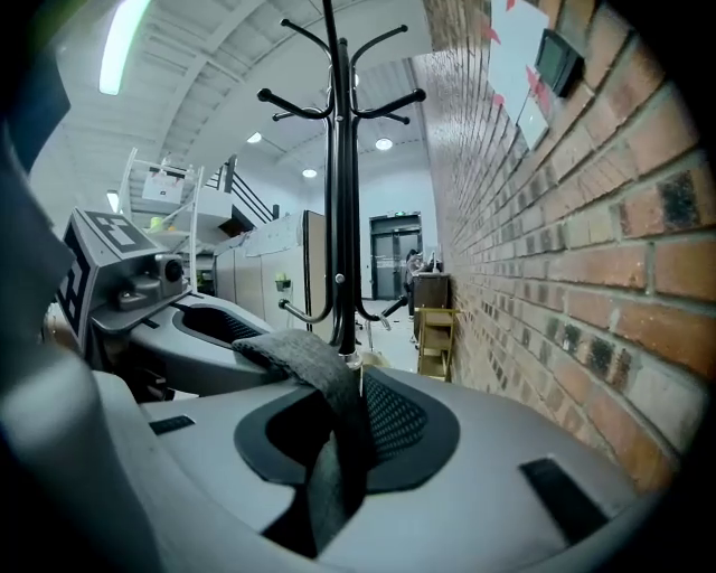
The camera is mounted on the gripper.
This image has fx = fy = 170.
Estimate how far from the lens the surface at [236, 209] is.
308.6 centimeters
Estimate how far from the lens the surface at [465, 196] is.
92.1 centimeters
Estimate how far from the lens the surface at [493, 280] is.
58.3 centimeters
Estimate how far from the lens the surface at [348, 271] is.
21.4 centimeters
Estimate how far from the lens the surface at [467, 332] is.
101.0 centimeters
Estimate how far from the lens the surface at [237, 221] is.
313.4 centimeters
